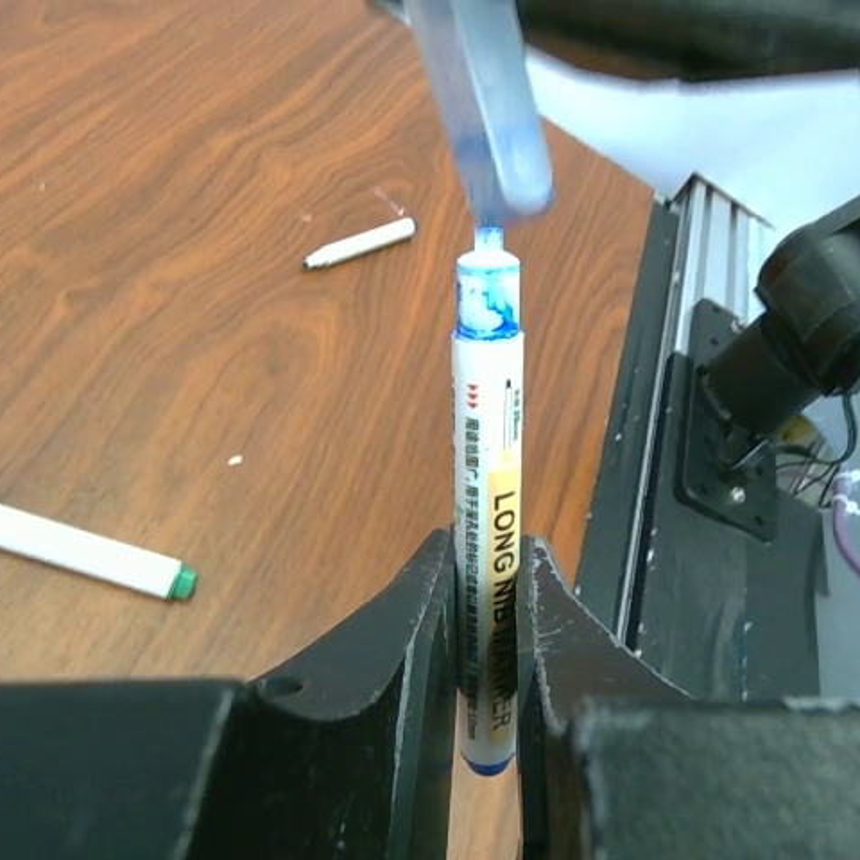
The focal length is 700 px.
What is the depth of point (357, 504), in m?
0.30
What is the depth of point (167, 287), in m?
0.32
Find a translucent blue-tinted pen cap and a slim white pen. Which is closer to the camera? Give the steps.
Translucent blue-tinted pen cap: pixel (472, 45), depth ≈ 8.2 cm
Slim white pen: pixel (396, 232), depth ≈ 40.6 cm
Compare the depths: 8.2 < 40.6
Answer: translucent blue-tinted pen cap
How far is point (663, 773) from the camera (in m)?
0.03
